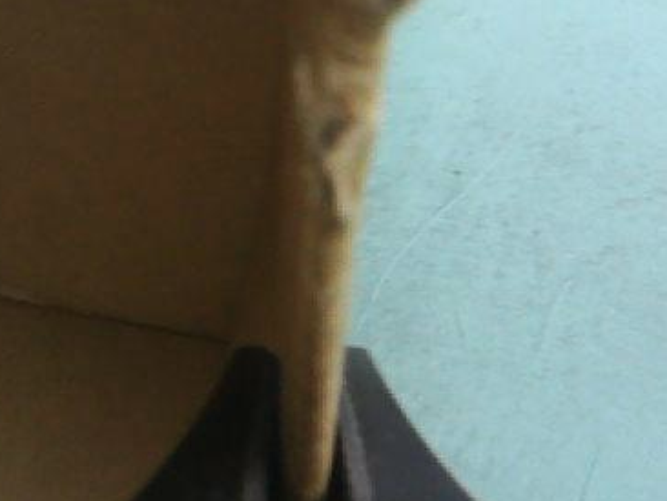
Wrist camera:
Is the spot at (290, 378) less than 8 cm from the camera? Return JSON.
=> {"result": false}
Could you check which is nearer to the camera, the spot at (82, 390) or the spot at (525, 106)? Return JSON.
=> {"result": "spot at (82, 390)"}
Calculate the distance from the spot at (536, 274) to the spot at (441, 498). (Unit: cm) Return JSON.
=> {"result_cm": 19.4}
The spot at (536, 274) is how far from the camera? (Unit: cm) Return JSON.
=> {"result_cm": 27.3}
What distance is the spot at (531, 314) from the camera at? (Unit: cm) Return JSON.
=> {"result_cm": 26.6}
